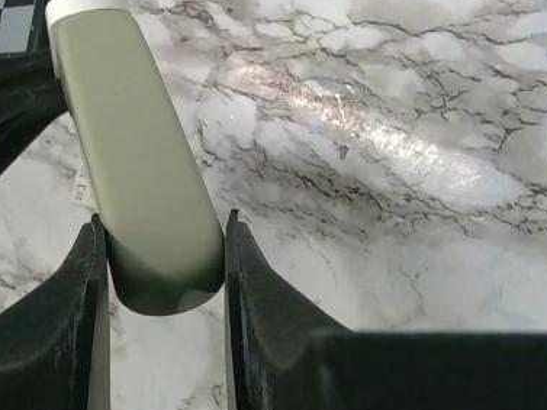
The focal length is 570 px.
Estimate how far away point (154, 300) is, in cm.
13.5
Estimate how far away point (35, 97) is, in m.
0.234
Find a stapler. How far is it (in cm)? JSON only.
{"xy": [129, 138], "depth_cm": 15.6}
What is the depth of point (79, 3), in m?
0.189
